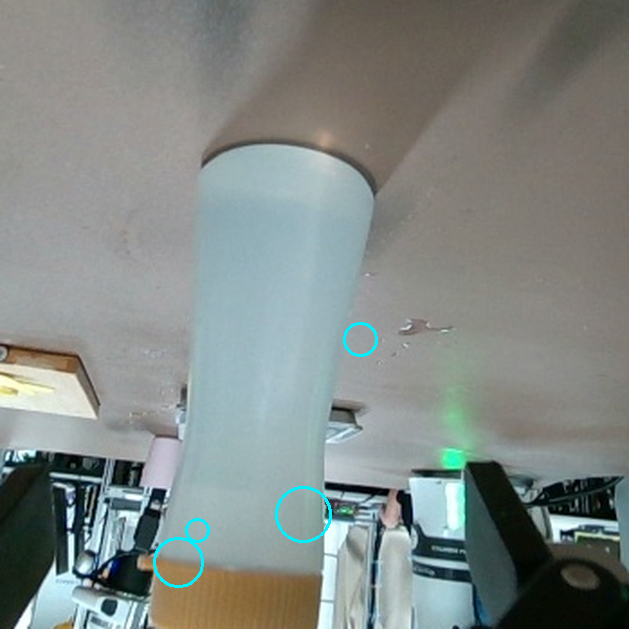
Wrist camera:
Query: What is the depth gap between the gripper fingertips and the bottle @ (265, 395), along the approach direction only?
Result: 59 mm in the pointing direction.
